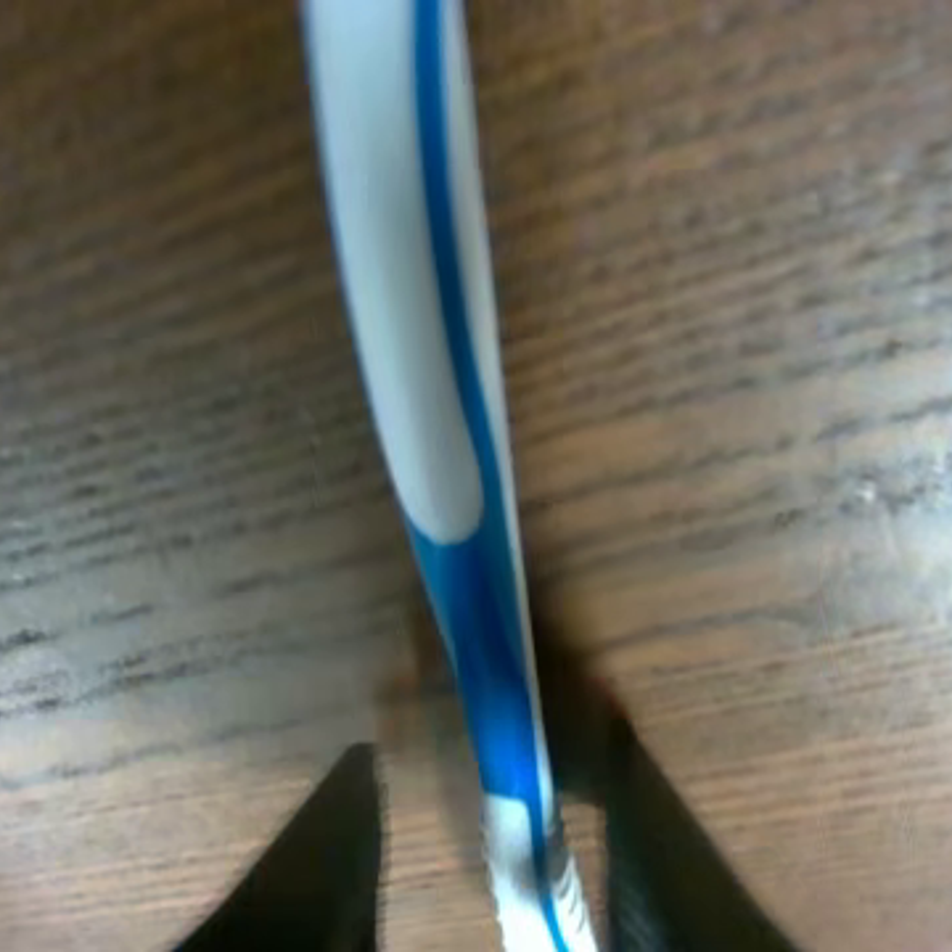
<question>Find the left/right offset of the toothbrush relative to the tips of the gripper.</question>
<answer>0.5 cm to the left</answer>
